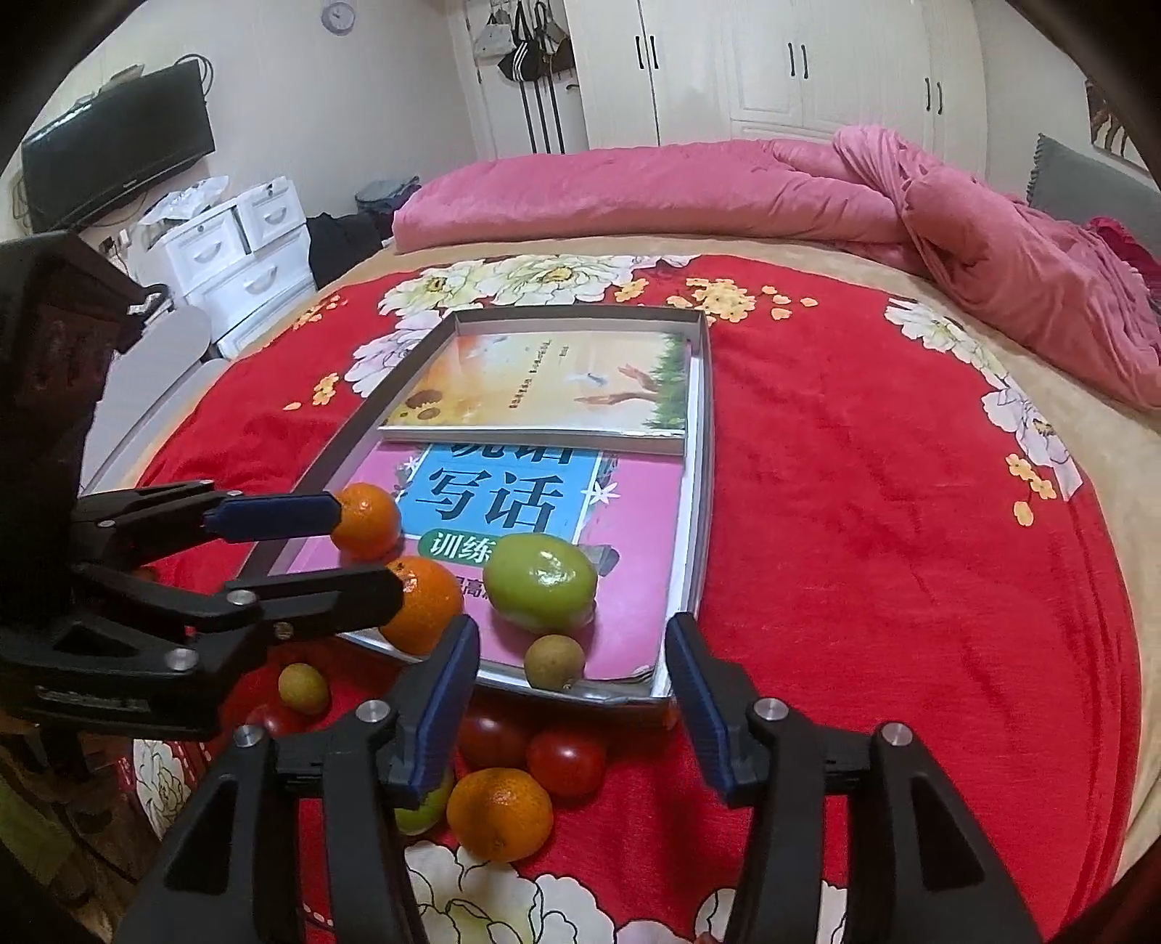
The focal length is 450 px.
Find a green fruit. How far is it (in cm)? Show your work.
Position in the image: (538, 582)
Endpoints: (540, 534), (540, 633)
Size in the image = 633 − 534 = 99 px
Physical size ≈ 3.9 cm
Distance = focal length × physical size ÷ size in the image = 450 × 3.9 ÷ 99 = 17.7 cm
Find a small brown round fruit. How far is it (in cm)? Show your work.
Position in the image: (554, 660)
Endpoints: (524, 662), (584, 662)
Size in the image = 584 − 524 = 60 px
Physical size ≈ 2.2 cm
Distance = focal length × physical size ÷ size in the image = 450 × 2.2 ÷ 60 = 16.5 cm
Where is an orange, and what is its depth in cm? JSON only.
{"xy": [498, 811], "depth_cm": 12.6}
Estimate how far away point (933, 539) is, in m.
0.181
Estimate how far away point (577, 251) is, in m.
0.560
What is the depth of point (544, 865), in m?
0.126
